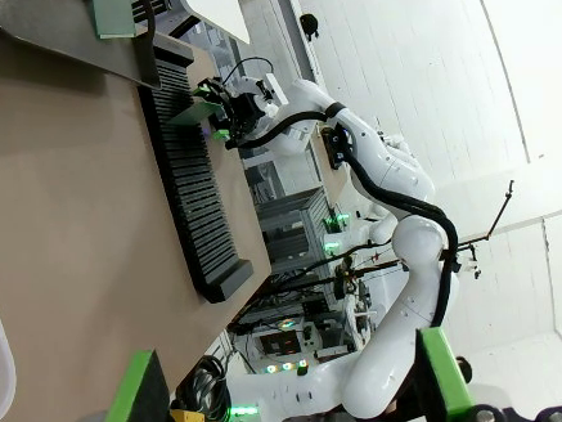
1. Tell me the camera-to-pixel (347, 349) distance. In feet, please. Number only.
9.4
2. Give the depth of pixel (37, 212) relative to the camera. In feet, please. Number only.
1.5
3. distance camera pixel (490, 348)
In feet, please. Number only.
14.2
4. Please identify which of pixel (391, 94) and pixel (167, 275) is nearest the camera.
pixel (167, 275)
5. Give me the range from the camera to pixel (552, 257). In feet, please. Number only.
13.1
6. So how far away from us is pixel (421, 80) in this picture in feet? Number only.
12.9
